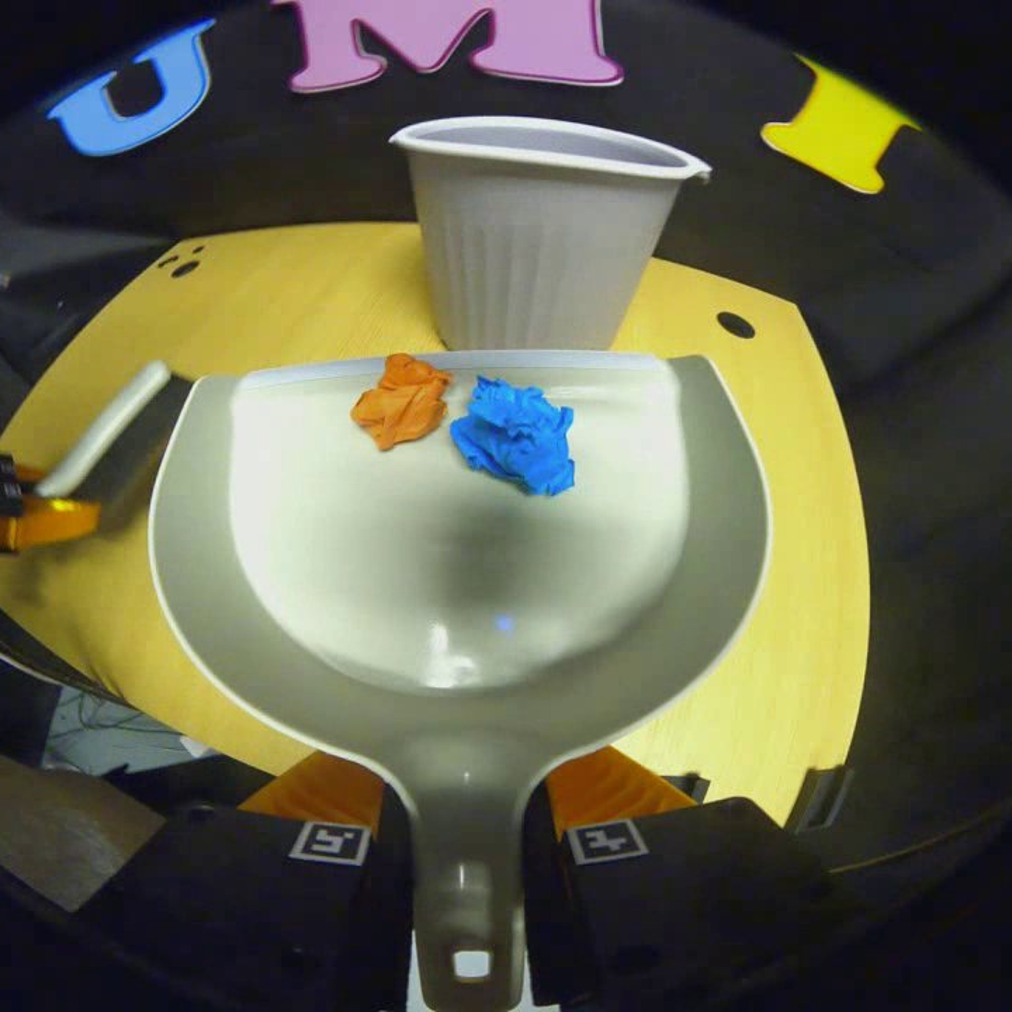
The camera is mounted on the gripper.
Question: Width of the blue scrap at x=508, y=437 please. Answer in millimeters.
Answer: Approx. 41mm.

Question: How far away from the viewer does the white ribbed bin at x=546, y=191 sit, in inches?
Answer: Approx. 7.3in.

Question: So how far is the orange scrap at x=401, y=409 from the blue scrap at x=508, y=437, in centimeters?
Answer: Approx. 4.4cm.

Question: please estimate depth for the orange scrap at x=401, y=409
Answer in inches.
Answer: Approx. 6.7in.

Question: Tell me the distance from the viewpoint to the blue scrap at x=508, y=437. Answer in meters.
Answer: Approx. 0.163m.

